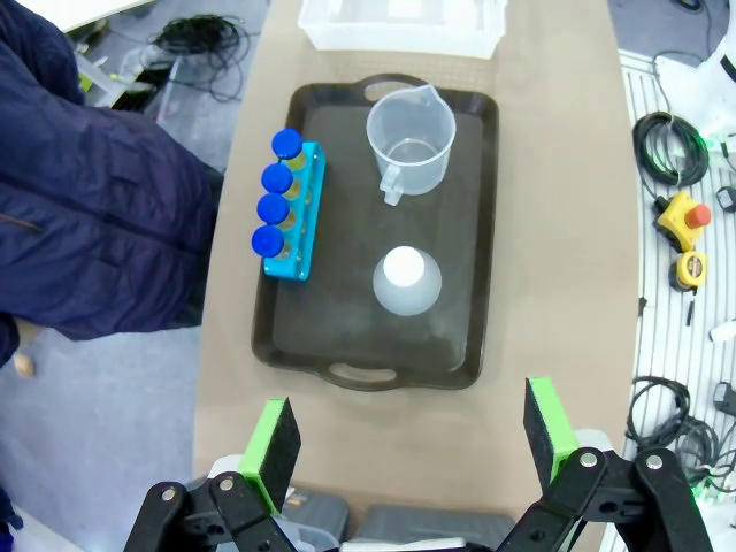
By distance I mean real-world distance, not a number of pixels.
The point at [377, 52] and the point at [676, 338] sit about 69.6 centimetres from each other.
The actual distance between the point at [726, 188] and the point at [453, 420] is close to 71.0 centimetres.
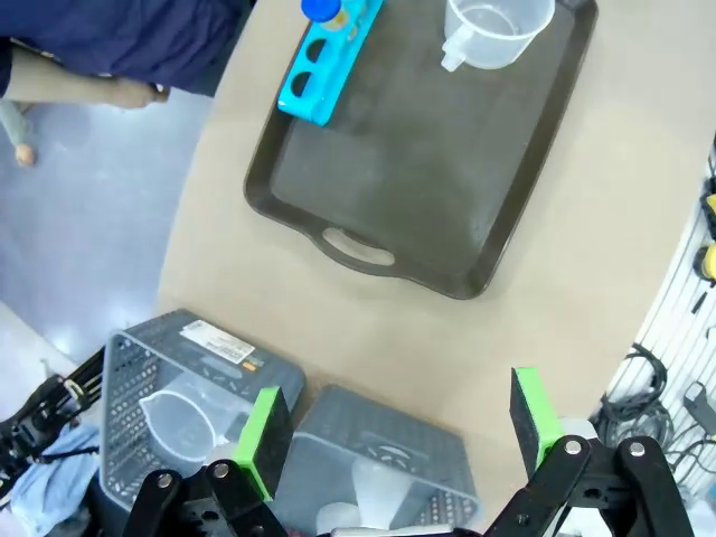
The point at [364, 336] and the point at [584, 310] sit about 26.8 centimetres from each other.
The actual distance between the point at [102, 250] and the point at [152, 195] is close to 39.1 centimetres.
